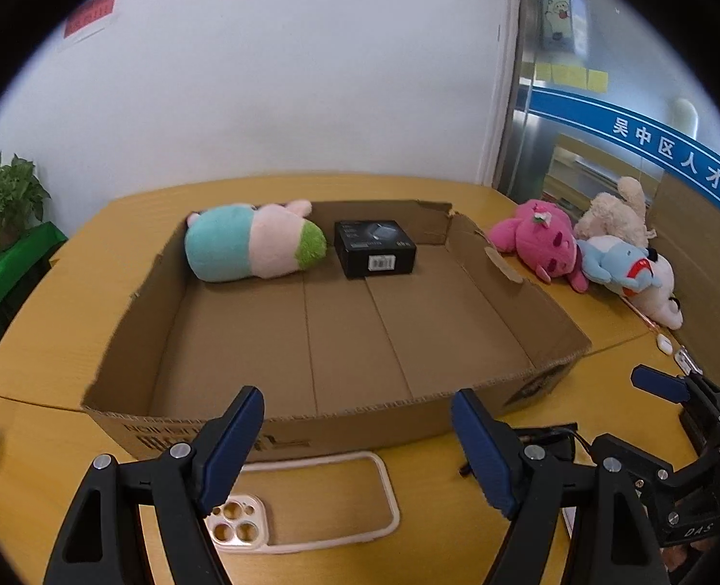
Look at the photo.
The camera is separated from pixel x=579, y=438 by 20.5 cm.
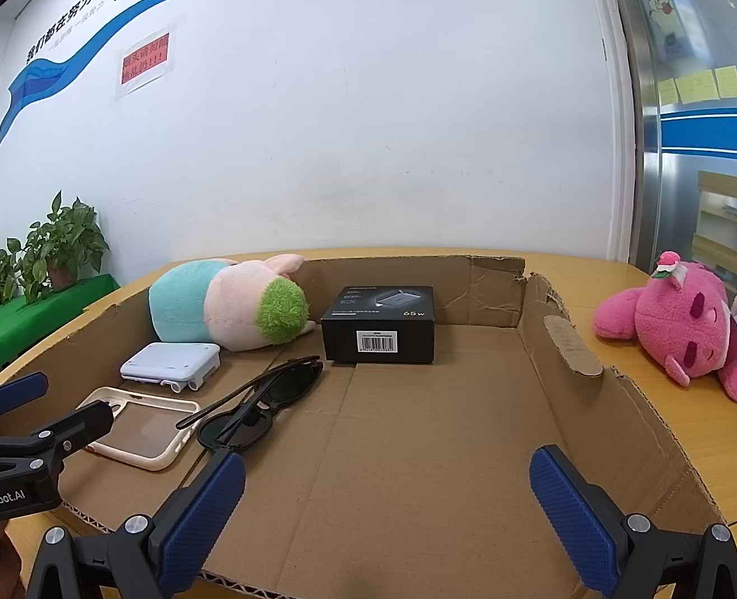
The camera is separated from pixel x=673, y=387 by 24.3 cm.
